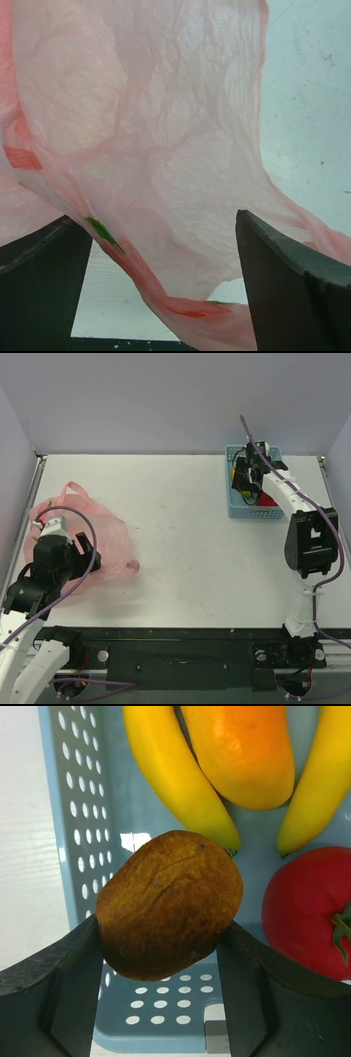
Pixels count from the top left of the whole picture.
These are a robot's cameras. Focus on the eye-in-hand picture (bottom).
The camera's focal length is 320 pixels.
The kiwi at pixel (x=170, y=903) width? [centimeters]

I'd say 6.3 centimeters.

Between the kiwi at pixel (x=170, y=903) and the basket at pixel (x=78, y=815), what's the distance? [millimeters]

Close to 92 millimeters.

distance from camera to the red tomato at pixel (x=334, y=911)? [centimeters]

Maybe 16.9 centimeters.

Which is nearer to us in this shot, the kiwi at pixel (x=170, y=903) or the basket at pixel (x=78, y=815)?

The kiwi is closer to the camera.

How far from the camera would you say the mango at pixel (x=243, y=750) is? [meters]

The camera is 0.176 meters from the mango at pixel (x=243, y=750).

